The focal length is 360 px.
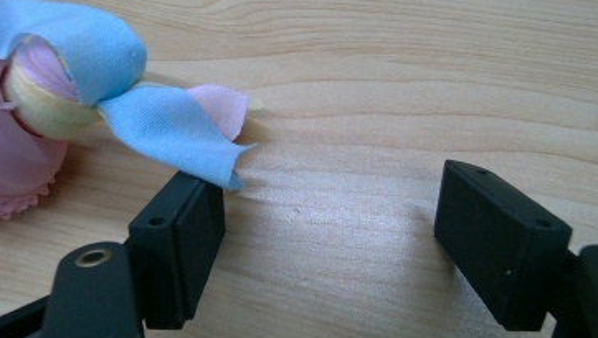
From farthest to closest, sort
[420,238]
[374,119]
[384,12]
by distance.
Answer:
[384,12]
[374,119]
[420,238]

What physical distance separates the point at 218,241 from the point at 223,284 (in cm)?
1.2

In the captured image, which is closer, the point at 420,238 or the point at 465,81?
the point at 420,238

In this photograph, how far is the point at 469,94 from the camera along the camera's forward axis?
5.07 inches

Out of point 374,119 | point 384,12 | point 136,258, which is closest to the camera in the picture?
point 136,258

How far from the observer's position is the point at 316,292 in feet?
0.31

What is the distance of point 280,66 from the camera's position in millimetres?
136

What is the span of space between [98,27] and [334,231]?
3.12 inches

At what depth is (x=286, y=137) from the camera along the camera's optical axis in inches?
4.71

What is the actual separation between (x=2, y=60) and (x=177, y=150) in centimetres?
4.2

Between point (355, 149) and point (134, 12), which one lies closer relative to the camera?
point (355, 149)

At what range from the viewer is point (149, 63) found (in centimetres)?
13.7

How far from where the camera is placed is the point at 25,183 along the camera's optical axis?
3.47 inches

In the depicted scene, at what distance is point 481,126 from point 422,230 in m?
0.05

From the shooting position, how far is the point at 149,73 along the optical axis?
0.14 metres

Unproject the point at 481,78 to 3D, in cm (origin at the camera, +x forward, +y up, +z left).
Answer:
(13.3, 3.4, -6.8)

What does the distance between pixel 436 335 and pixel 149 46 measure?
0.460 feet

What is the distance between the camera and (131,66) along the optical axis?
0.287 feet

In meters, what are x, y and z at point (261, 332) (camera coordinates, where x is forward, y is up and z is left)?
(0.091, -0.042, 0.009)

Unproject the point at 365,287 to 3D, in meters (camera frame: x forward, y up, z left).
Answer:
(0.096, -0.032, -0.018)

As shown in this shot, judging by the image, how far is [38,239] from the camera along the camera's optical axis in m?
0.10

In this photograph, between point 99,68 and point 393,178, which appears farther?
point 393,178

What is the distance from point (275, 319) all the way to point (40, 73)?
0.08 m
